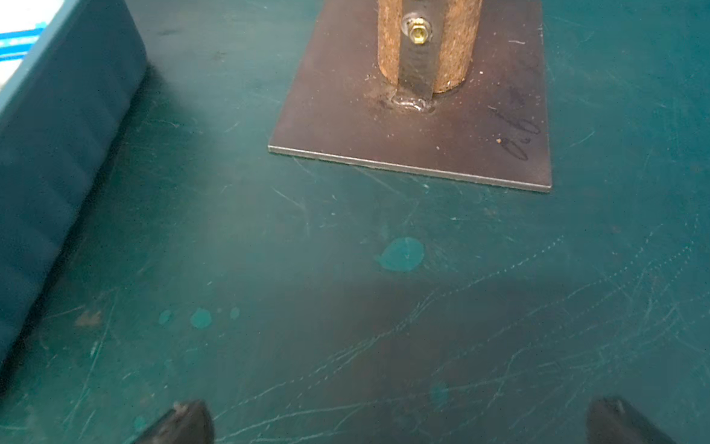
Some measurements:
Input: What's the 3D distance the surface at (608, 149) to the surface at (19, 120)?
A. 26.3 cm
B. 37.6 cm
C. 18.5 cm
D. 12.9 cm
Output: A
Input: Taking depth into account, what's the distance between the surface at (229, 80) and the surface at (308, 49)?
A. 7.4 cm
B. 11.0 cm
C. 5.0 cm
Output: C
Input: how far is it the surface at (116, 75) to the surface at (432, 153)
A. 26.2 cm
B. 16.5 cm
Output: B
